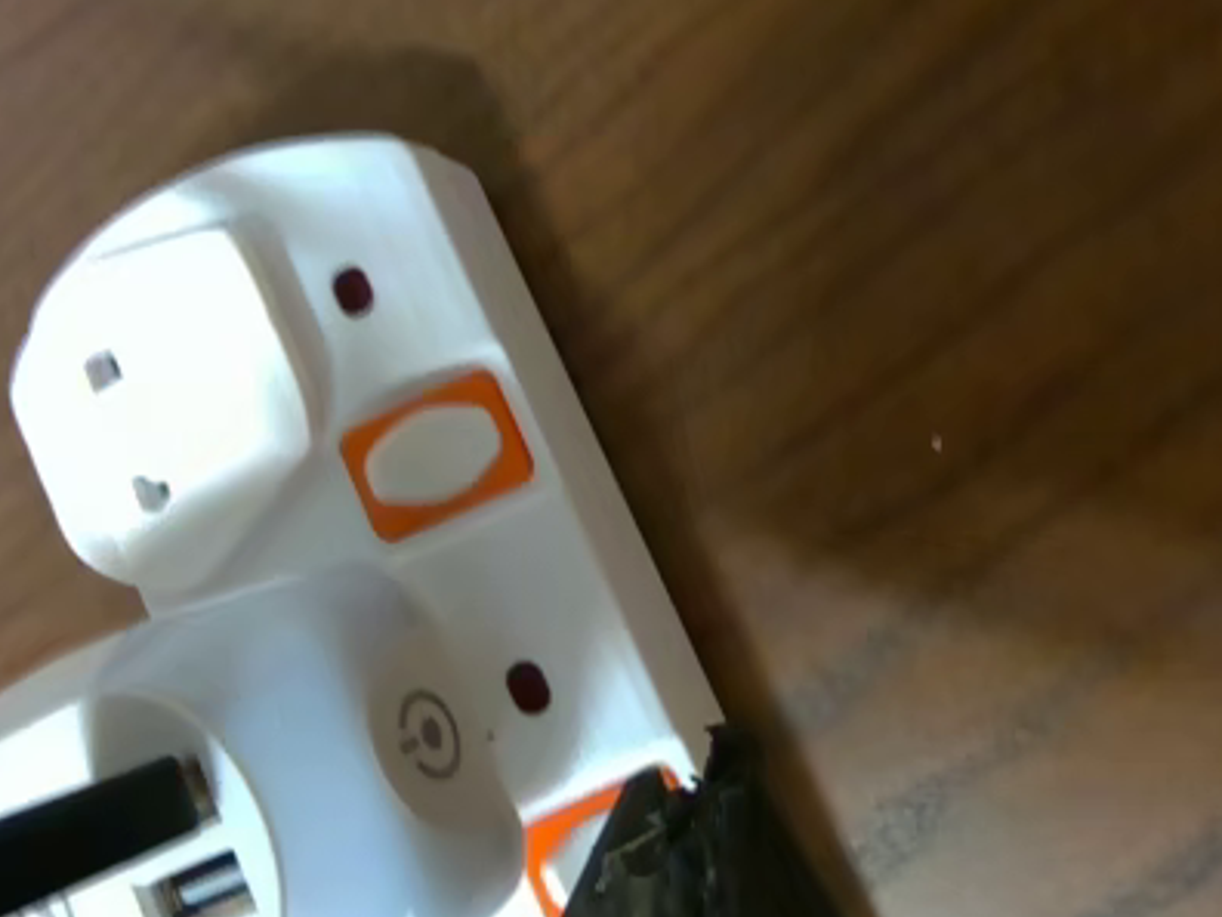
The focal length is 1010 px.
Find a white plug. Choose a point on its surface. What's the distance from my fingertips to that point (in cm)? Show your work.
Where the fingertips would meet: pixel (658, 856), depth ≈ 9.5 cm
White plug: pixel (158, 399), depth ≈ 13.2 cm
Ahead = object depth - fingertip depth = 13.2 - 9.5 = 3.7 cm
Right of the fingertips ≈ -6.6 cm
Down from the fingertips ≈ -4.7 cm
Distance = √(ahead² + right² + down²) = √(3.7² + (-6.6)² + (-4.7)²) = 8.9 cm
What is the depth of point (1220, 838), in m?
0.12
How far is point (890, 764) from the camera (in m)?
0.13
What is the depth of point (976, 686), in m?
0.13
